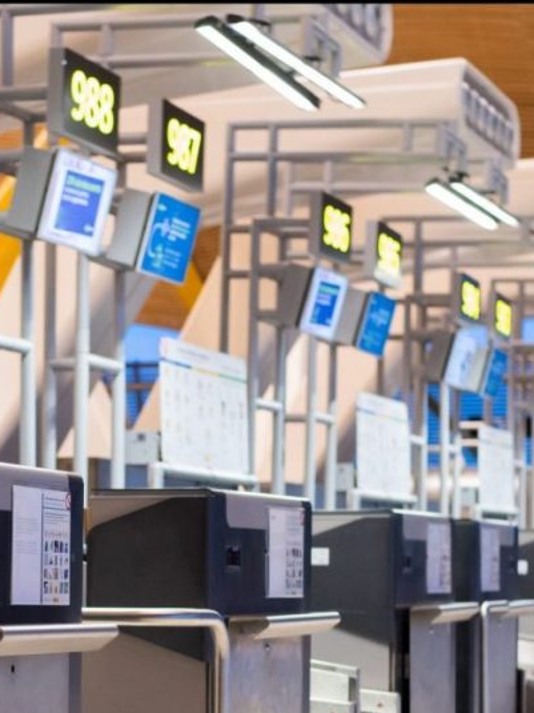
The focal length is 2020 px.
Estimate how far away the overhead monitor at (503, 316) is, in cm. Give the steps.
Opposite edges: (503, 296), (503, 337)
Physical size ≈ 35.8 cm
Size in the image = 337 - 296 = 41 px
Distance = focal length × physical size / size in the image = 2020 × 35.8 / 41 = 1763.8 cm
